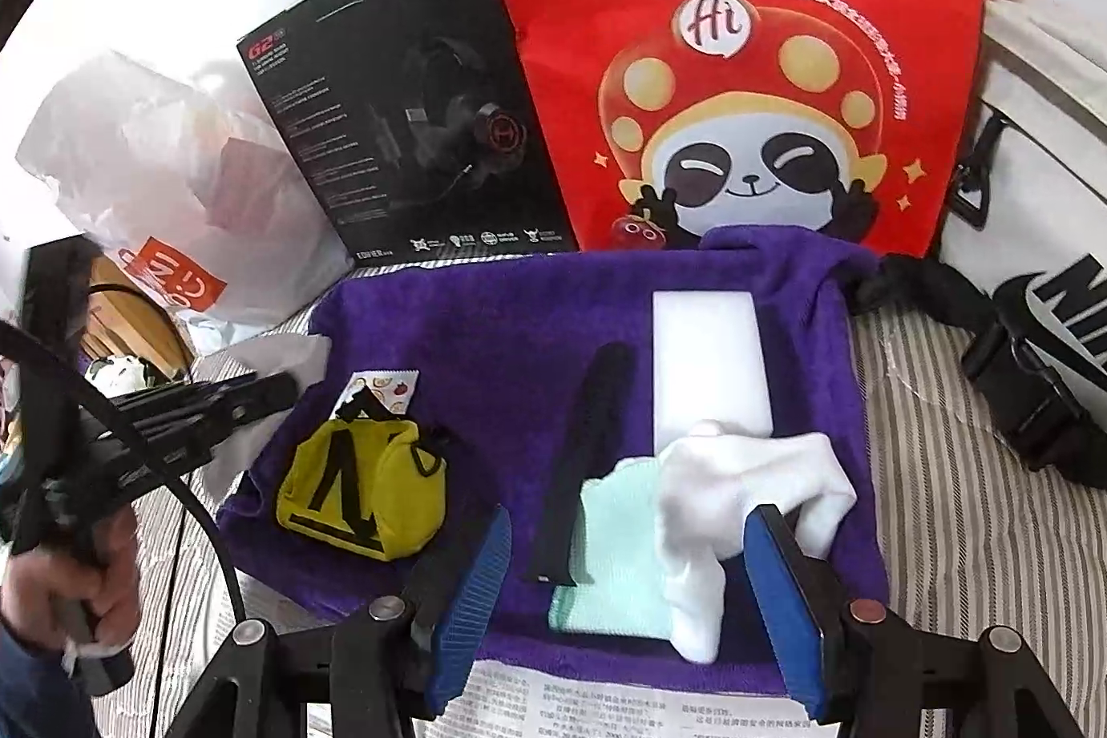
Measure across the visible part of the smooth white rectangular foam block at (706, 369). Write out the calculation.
Actual span ≈ 5.0 cm
Opposite edges: (653, 371), (765, 367)
Span in the image = √((765 − 653)² + (371 − 367)²) = 112 px
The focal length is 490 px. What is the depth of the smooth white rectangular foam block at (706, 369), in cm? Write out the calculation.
Depth = focal length × actual span / span in the image = 490 × 5.0 / 112 = 21.9 cm
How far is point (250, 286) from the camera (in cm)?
31.9
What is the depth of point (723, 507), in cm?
15.7
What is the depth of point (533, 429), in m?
0.250
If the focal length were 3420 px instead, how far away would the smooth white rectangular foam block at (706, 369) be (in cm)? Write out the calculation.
Depth = focal length × actual span / span in the image = 3420 × 5.0 / 112 = 152.7 cm
